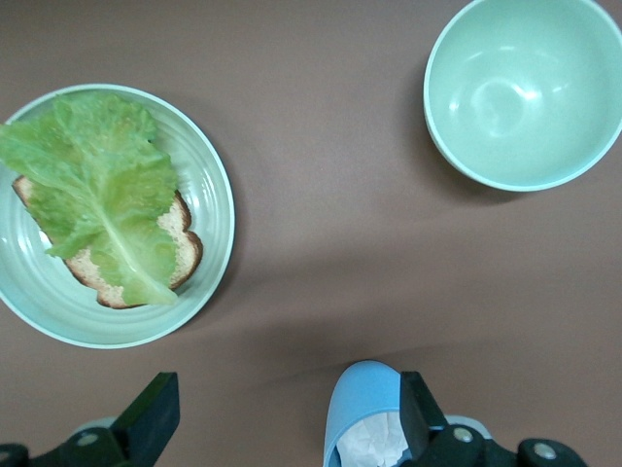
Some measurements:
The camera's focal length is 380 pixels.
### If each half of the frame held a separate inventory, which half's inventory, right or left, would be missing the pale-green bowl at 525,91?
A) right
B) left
B)

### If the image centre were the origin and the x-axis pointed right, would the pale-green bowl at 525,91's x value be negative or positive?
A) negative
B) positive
B)

